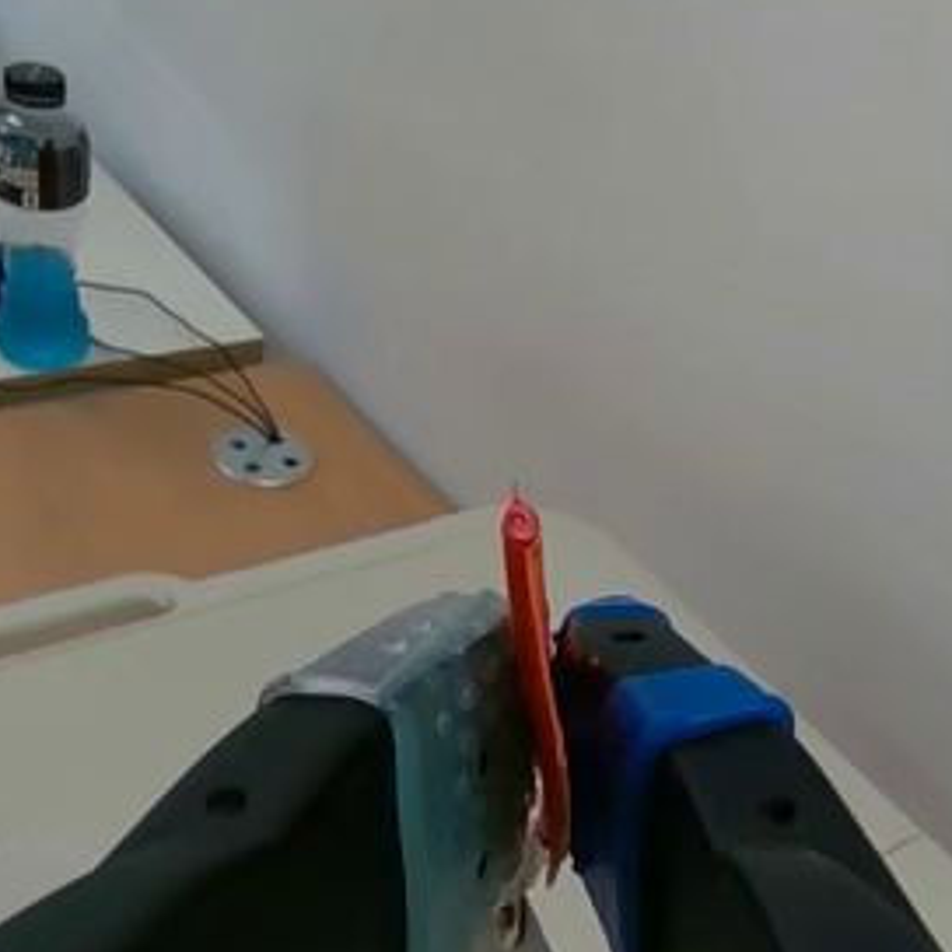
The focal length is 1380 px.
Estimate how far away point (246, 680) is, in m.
0.574
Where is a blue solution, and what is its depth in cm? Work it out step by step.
Location: (36, 320)
Edge pixels: (42, 246), (42, 369)
Size in pixels = 369 - 246 = 123 px
True size ~ 9.2 cm
Distance = focal length * true size / size in pixels = 1380 * 9.2 / 123 = 103.2 cm
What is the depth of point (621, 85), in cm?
81.2
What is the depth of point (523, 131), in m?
0.886
